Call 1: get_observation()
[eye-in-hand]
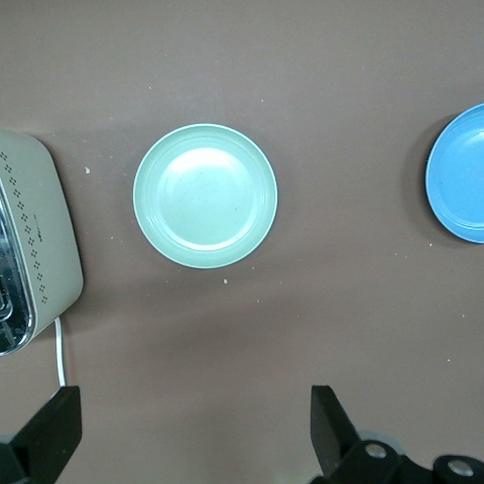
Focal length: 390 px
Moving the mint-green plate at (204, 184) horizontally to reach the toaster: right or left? left
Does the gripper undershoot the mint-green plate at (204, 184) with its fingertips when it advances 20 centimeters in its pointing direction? yes
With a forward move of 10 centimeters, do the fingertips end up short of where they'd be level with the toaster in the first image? yes
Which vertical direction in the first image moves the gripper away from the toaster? down
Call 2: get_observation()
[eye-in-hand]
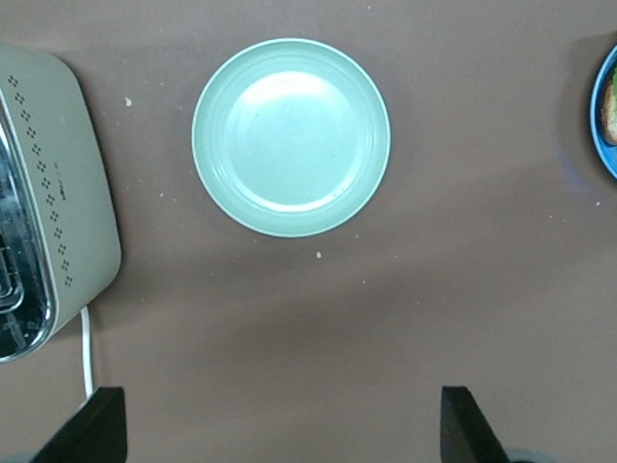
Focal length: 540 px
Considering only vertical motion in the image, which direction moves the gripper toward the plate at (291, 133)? up
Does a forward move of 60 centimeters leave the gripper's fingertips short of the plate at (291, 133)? no
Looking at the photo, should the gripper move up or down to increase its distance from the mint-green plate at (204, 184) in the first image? down
